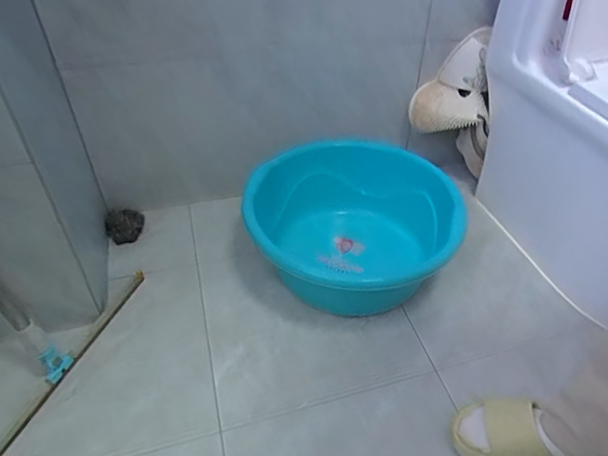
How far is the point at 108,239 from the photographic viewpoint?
3.585 ft

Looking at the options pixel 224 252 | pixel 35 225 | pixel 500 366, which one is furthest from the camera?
pixel 224 252

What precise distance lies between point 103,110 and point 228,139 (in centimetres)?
31.1

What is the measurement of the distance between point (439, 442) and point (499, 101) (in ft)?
2.553

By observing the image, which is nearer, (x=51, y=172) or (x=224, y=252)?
(x=51, y=172)

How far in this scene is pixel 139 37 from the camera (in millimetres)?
923

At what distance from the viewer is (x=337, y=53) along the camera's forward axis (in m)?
1.131

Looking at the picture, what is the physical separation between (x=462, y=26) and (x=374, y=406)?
2.951 feet

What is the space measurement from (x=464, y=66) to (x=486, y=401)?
0.794 m

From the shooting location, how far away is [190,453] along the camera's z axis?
2.501 feet

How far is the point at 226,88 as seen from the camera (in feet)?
3.654

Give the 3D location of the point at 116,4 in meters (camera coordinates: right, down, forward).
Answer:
(-0.318, -0.381, 0.824)

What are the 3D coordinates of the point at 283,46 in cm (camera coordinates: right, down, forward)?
(-4.5, -41.3, 106.4)

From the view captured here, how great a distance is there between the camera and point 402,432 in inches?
30.82

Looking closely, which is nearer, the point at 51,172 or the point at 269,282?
the point at 51,172

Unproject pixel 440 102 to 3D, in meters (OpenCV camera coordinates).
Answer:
(0.351, -0.322, 1.169)

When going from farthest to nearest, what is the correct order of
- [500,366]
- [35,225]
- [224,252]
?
[224,252], [500,366], [35,225]

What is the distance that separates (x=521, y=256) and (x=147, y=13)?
0.965 m

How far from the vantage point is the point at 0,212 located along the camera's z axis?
714mm

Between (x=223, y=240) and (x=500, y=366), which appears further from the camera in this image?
(x=223, y=240)

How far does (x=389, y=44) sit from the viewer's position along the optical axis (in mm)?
1124

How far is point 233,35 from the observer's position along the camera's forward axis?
39.34 inches

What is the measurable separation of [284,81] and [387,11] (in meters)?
0.291
